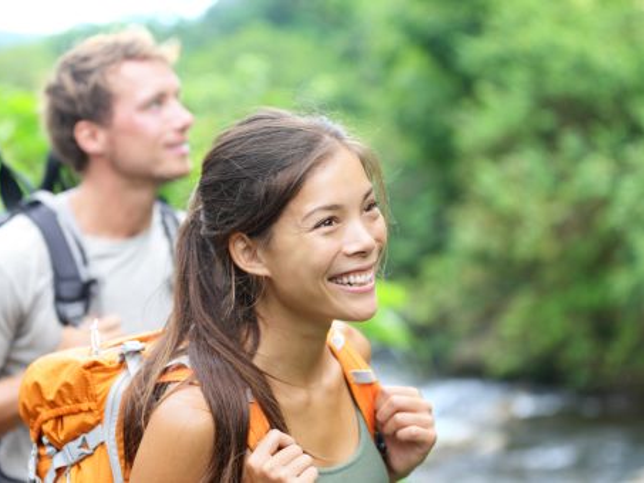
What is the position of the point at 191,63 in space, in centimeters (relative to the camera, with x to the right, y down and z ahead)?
(-708, -965, 5861)

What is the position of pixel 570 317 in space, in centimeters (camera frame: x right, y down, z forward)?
(440, 134, 1916)

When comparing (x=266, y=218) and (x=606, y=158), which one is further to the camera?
(x=606, y=158)

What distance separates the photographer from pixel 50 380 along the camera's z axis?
2169mm

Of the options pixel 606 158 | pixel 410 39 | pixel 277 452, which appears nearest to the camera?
pixel 277 452

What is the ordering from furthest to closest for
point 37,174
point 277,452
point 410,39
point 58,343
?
point 410,39 → point 37,174 → point 58,343 → point 277,452

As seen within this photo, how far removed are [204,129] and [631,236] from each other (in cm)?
1139

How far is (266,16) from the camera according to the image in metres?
74.0

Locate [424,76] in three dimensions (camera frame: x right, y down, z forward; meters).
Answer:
(2.67, -4.32, 28.27)

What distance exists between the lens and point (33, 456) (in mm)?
2274

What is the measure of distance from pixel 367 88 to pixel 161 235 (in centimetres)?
3884

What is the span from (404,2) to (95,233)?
1022 inches

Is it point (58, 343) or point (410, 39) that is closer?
point (58, 343)

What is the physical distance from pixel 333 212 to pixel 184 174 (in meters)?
1.36

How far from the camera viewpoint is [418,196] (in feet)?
96.5

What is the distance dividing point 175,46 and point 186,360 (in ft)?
6.60

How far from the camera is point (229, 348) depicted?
2162mm

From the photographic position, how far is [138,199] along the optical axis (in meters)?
3.42

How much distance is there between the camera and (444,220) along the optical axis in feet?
92.3

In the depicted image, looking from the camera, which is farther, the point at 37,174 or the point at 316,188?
the point at 37,174

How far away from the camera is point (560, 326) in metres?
19.2

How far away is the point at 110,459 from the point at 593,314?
58.1 ft

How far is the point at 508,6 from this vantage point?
22.2 m
